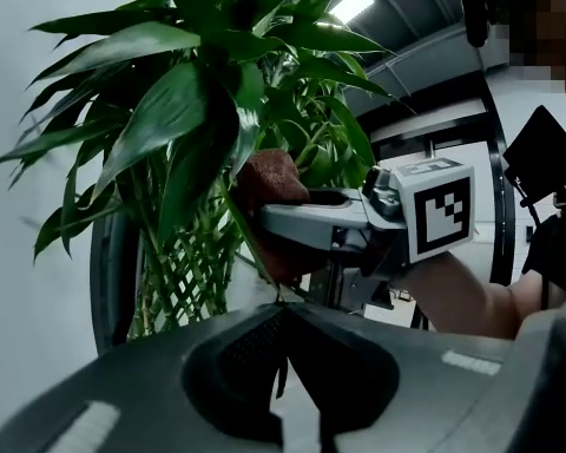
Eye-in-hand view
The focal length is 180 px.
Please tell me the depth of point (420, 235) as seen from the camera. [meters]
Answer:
From the viewpoint of this photo, point (420, 235) is 0.111 m away.
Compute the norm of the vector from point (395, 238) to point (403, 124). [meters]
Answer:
From point (395, 238) to point (403, 124) it is 2.820 m.
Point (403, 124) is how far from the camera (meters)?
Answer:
The depth of point (403, 124) is 1.961 m.
